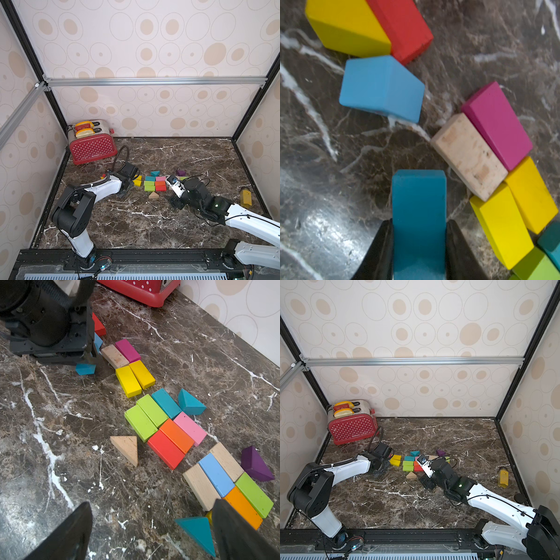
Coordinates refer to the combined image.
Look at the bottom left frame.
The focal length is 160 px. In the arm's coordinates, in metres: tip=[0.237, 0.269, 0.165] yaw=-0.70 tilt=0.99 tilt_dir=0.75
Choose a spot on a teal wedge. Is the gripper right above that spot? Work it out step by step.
Teal wedge: at (197, 532)
Going straight down, the gripper lands at: (135, 511)
Gap right in the picture ≈ 0.078 m
Gap up in the picture ≈ -0.022 m
Picture right, in the arm's axes = (cos(yaw), sin(yaw)) = (cos(-0.70), sin(-0.70)) = (0.765, -0.644)
Picture up, in the arm's axes = (-sin(yaw), cos(yaw)) = (0.644, 0.765)
Move = gap right · picture right + gap up · picture up = 0.078 · (0.765, -0.644) + (-0.022) · (0.644, 0.765) = (0.046, -0.067) m
New position = tip + move = (0.237, 0.269) + (0.046, -0.067) = (0.283, 0.202) m
Distance to move = √(0.046² + (-0.067)²) = 0.081 m
Lined up (within 0.02 m)? 0.081 ≥ 0.02, so no
